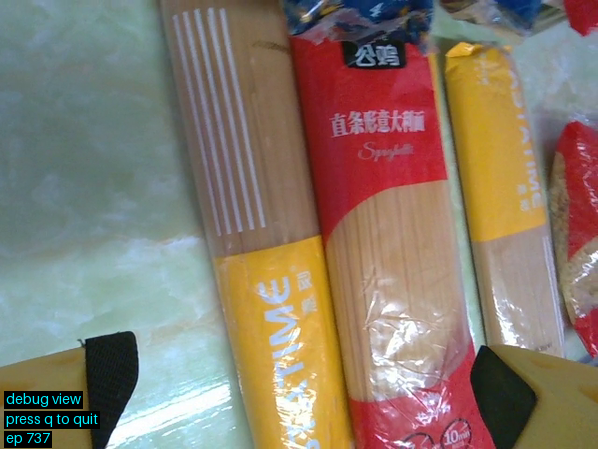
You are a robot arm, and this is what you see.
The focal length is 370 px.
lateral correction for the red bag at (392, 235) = Right
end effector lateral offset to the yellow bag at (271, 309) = 1.6cm to the left
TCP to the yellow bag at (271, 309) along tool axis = 6.8cm
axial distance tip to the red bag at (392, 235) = 10.3cm
